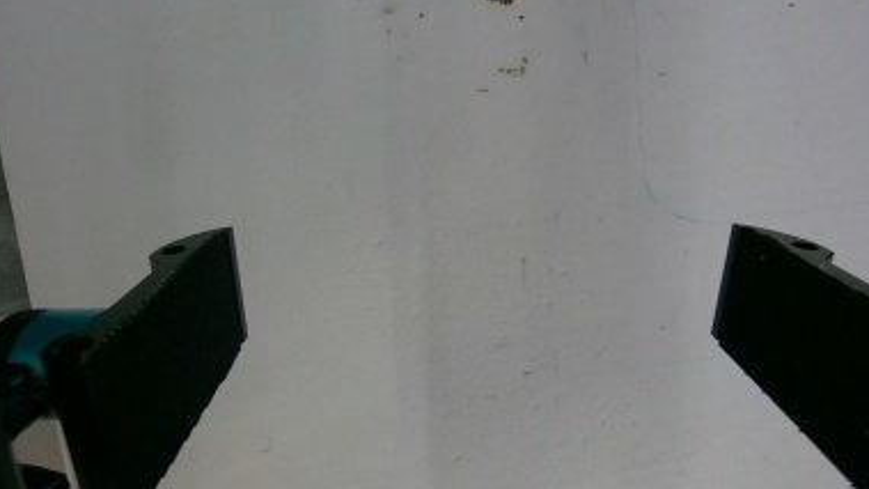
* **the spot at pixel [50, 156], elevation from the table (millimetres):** 0
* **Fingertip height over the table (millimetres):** 130
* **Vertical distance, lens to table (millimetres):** 241
